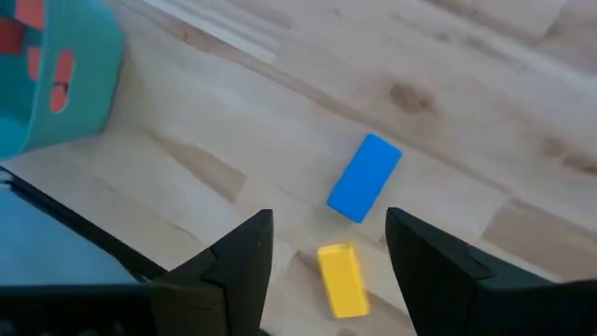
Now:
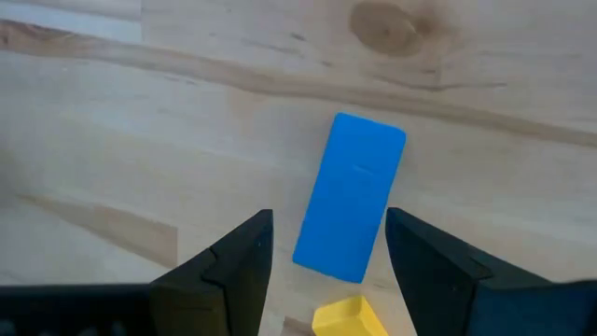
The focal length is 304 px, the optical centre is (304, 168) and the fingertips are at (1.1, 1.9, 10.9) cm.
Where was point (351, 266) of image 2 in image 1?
[357, 213]
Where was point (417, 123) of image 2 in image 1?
[409, 150]
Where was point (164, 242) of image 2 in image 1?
[233, 184]
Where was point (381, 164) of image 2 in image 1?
[386, 165]
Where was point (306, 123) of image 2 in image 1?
[348, 133]
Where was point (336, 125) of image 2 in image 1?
[367, 140]
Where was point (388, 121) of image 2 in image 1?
[395, 145]
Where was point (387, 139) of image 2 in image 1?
[392, 153]
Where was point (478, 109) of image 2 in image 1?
[440, 151]
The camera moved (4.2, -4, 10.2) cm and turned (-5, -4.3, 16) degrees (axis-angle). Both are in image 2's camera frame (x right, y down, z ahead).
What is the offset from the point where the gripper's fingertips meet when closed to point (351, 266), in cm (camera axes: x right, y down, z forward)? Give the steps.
Same point in image 1: (357, 213)
Lens distortion: small
Corrected for the turn = (357, 213) rotated by (5, 4.3, -16) degrees = (387, 167)
Disparity in y = 167 - 266 = -99 px
Pixels from centre = 167 - 168 = -1 px
Depth = (focal length * move down - pixels from centre * move ahead) / disparity = (304 * (-4) - (-1) * 10.2) / (-99) = (-1216 - (-10.2)) / (-99) = -1205.8 / (-99) = 12.2 cm
Right of the camera = (x - centre x) * depth / focal length = (351 - 304) * 12.2 / 304 = 1.9 cm
Down from the camera = (y - centre y) * depth / focal length = (266 - 168) * 12.2 / 304 = 3.9 cm
From the fingertips = (right, down, depth) - fingertips = (1.9, 3.9, 12.2) - (1.1, 1.9, 10.9) = (0.8, 2.0, 1.3) cm
Would closing now pinch that exact spot? no
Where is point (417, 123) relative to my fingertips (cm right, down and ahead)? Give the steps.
Same point in image 1: (409, 150)
Lens distortion: small
Corrected for the turn = (409, 150) rotated by (5, 4.3, -16) degrees = (423, 90)
Disparity in y = 90 - 123 = -33 px
Pixels from centre = 90 - 168 = -78 px
Depth = (focal length * move down - pixels from centre * move ahead) / disparity = (304 * (-4) - (-78) * 10.2) / (-33) = (-1216 - (-795.6)) / (-33) = -420.4 / (-33) = 12.7 cm
Right of the camera = (x - centre x) * depth / focal length = (417 - 304) * 12.7 / 304 = 4.7 cm
Down from the camera = (y - centre y) * depth / focal length = (123 - 168) * 12.7 / 304 = -1.9 cm
From the fingertips = (right, down, depth) - fingertips = (4.7, -1.9, 12.7) - (1.1, 1.9, 10.9) = (3.6, -3.8, 1.8) cm
Would closing now pinch that exact spot? no
